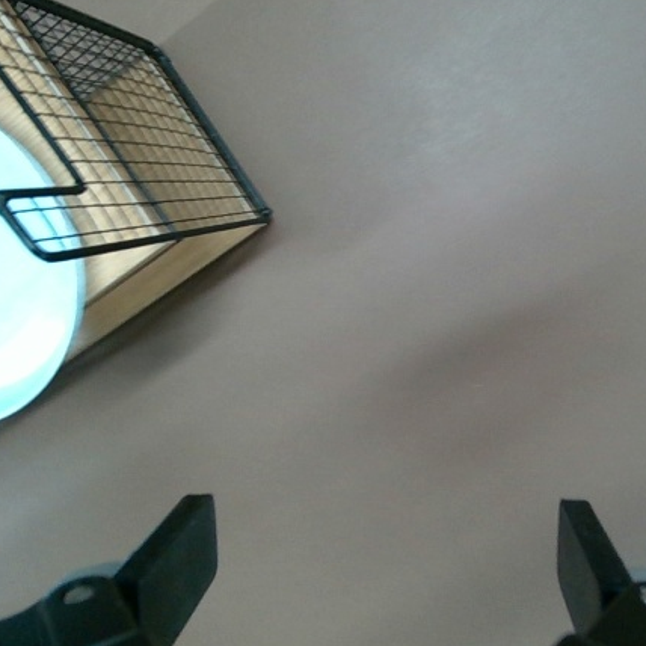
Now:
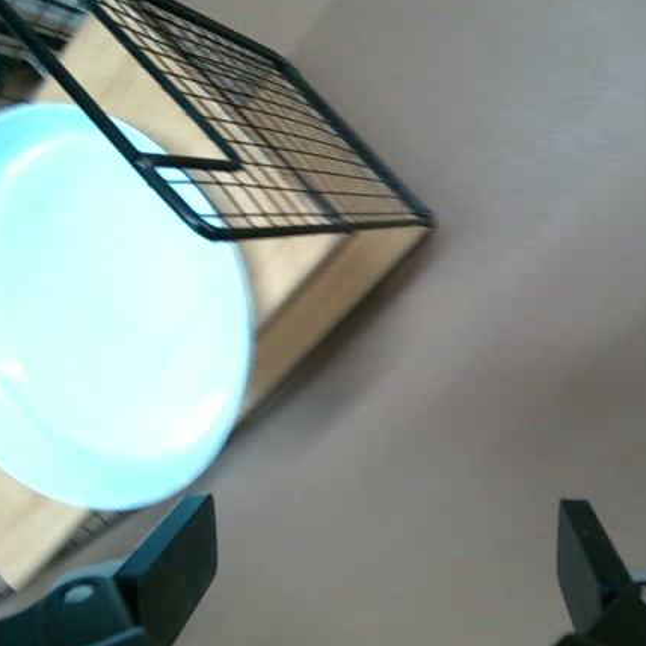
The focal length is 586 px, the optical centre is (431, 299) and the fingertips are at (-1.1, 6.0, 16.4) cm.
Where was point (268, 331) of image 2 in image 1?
[99, 302]
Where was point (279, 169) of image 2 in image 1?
[123, 184]
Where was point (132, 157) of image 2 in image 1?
out of view
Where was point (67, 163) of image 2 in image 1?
out of view
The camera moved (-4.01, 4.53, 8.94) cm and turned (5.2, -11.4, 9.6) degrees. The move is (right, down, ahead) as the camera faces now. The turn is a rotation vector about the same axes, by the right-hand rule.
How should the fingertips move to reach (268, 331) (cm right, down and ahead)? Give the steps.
Same point in image 1: (99, 302)
Lens distortion: small
With the camera's turn undone = (99, 302) rotated by (-5.2, 11.4, -9.6) degrees = (246, 395)
Disparity in y = 395 − 331 = 64 px
Pixels from centre = 395 − 299 = 96 px
Depth = (focal length × move down − pixels from centre × move ahead) ÷ disparity = (586 × 4.53 − 96 × 8.94) ÷ 64 = (2654.58 − 858.24) ÷ 64 = 1796.34 ÷ 64 = 28.1 cm
Right of the camera = (x − centre x) × depth ÷ focal length = (268 − 431) × 28.1 ÷ 586 = -7.8 cm
Down from the camera = (y − centre y) × depth ÷ focal length = (331 − 299) × 28.1 ÷ 586 = 1.5 cm
From the fingertips = (right, down, depth) − fingertips = (-7.8, 1.5, 28.1) − (-1.1, 6.0, 16.4) = (-6.7, -4.5, 11.7) cm
If I closed now, would that point be between the fingertips? no
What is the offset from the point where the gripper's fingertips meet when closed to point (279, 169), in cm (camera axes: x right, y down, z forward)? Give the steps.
Same point in image 1: (123, 184)
Lens distortion: small
With the camera's turn undone = (123, 184) rotated by (-5.2, 11.4, -9.6) degrees = (252, 284)
Disparity in y = 284 − 169 = 115 px
Pixels from centre = 284 − 299 = -15 px
Depth = (focal length × move down − pixels from centre × move ahead) ÷ disparity = (586 × 4.53 − (-15) × 8.94) ÷ 115 = (2654.58 − (-134.1)) ÷ 115 = 2788.68 ÷ 115 = 24.2 cm
Right of the camera = (x − centre x) × depth ÷ focal length = (279 − 431) × 24.2 ÷ 586 = -6.3 cm
Down from the camera = (y − centre y) × depth ÷ focal length = (169 − 299) × 24.2 ÷ 586 = -5.4 cm
From the fingertips = (right, down, depth) − fingertips = (-6.3, -5.4, 24.2) − (-1.1, 6.0, 16.4) = (-5.2, -11.4, 7.8) cm
If I closed now, would that point be between the fingertips? no
